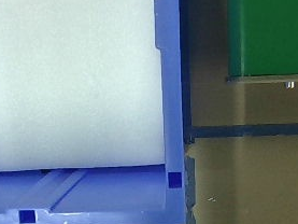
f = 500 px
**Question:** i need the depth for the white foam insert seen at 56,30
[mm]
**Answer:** About 412 mm.

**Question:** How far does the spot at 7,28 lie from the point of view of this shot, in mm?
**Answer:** About 414 mm.

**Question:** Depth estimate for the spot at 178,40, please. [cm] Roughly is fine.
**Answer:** About 30 cm.

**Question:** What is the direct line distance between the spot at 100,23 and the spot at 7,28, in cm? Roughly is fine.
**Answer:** About 8 cm.

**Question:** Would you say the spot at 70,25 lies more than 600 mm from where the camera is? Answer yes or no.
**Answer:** No.

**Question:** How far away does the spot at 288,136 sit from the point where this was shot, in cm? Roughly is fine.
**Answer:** About 44 cm.

